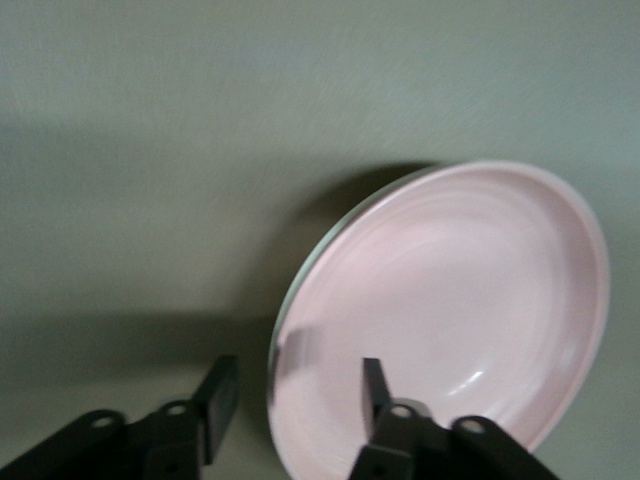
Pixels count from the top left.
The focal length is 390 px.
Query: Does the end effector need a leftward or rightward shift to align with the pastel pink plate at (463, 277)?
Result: Right.
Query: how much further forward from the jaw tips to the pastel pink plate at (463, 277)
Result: 5.2 cm.
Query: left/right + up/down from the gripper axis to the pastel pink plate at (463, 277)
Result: Right: 8.7 cm, up: 4.0 cm.
